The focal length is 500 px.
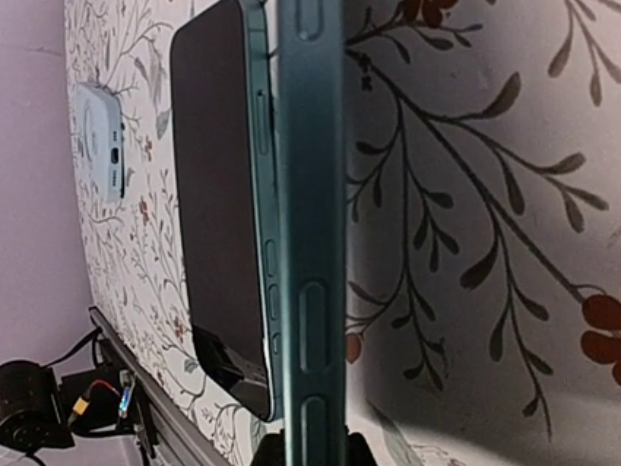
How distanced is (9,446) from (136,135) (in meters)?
0.34

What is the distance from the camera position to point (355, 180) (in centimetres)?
12.1

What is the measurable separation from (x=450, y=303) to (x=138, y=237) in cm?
26.7

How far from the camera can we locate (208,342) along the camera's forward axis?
20.0 centimetres

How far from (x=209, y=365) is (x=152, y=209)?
114 mm

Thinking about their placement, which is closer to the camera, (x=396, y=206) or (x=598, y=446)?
(x=598, y=446)

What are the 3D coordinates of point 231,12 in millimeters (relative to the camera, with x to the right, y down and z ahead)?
(-25, -68, 144)

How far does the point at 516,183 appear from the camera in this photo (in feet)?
0.27

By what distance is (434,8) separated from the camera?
8.9 centimetres

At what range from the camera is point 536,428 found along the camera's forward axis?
0.281 ft

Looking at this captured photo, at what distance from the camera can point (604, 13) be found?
6.2cm

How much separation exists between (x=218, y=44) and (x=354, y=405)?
0.12 metres

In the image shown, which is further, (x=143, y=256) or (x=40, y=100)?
(x=40, y=100)

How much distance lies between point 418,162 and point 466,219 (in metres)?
0.02

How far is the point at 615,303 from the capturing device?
0.228 ft

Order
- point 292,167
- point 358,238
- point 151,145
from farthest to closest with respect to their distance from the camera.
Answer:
point 151,145
point 358,238
point 292,167

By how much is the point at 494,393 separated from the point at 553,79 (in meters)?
0.06

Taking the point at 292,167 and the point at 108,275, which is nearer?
the point at 292,167

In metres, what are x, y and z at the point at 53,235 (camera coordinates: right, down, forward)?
(-0.359, 0.008, 0.636)

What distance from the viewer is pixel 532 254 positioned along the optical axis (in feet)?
0.27

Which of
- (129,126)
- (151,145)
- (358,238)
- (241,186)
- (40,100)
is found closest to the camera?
(358,238)

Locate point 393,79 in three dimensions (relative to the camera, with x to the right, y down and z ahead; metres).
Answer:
(0.018, -0.033, 0.103)

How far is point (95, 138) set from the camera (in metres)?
0.35
